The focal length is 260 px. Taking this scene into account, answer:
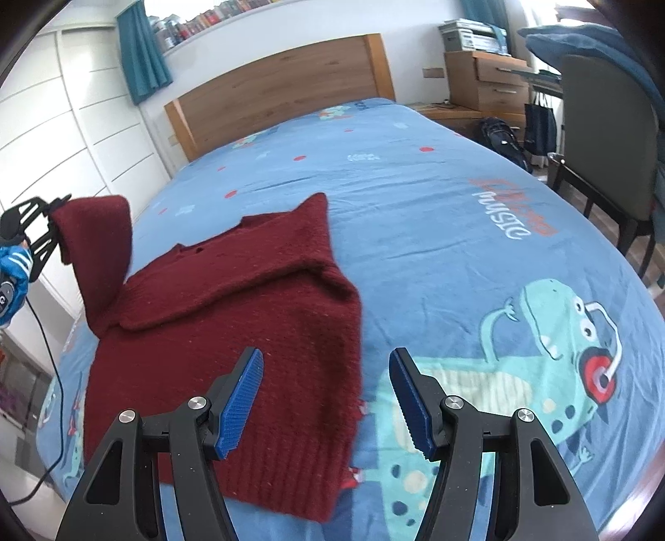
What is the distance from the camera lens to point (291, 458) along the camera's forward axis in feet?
0.592

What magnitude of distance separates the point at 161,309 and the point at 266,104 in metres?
1.629

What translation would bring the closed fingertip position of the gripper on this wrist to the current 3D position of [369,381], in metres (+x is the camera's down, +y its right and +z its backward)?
(0.052, 0.037, -0.093)

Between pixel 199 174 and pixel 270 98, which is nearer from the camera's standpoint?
pixel 199 174

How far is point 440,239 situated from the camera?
0.330 m

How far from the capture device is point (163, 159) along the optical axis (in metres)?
1.574

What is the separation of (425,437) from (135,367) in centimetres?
39.7

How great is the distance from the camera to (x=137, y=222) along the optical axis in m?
0.871

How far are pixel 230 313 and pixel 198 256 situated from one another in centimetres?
18.3

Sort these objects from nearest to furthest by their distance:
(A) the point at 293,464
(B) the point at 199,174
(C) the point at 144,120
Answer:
(A) the point at 293,464 < (B) the point at 199,174 < (C) the point at 144,120

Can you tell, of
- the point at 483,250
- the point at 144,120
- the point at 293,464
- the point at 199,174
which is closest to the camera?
the point at 293,464

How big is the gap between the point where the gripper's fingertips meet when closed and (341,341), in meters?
0.103

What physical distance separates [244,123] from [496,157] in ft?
5.234

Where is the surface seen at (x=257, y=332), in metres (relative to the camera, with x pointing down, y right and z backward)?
(0.053, -0.079, -0.275)

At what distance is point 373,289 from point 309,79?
167.9 centimetres

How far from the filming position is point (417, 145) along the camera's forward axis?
0.639 metres

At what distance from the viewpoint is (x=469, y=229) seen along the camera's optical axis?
0.330m

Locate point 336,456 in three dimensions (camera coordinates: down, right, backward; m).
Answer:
(0.137, 0.007, -0.174)

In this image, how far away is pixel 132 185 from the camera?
49.40 inches

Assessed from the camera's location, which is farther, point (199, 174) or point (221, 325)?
point (199, 174)

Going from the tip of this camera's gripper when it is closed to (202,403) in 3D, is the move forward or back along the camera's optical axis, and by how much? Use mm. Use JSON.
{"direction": "back", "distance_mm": 57}

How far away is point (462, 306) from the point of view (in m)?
0.248

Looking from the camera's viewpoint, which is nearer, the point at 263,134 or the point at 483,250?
the point at 483,250

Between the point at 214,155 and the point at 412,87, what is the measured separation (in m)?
1.412

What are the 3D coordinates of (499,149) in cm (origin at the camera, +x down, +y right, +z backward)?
(-82.3, 103.9, -114.6)

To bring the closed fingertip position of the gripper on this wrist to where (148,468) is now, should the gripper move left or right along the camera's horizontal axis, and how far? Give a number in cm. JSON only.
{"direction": "left", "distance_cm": 5.8}

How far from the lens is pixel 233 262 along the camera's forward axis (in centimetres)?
37.1
